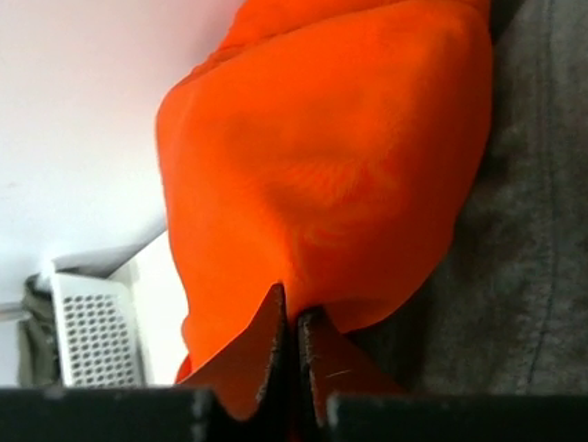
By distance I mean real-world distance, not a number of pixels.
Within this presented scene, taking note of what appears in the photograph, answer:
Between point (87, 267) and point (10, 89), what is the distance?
0.471 metres

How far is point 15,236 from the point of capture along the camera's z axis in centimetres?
50.9

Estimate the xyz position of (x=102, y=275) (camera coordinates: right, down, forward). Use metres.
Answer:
(-0.277, 0.079, 0.780)

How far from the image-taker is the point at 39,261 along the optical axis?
0.622 m

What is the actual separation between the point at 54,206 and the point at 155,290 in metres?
0.228

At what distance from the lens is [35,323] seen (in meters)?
0.823

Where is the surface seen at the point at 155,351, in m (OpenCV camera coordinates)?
(-0.174, 0.164, 0.672)

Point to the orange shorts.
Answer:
(327, 144)

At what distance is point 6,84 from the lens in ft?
0.899

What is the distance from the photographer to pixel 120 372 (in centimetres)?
69.6

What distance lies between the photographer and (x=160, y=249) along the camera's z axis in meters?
0.641

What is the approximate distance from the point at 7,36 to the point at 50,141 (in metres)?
0.114

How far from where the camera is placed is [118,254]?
2.238 feet

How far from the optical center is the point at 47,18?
0.236 metres
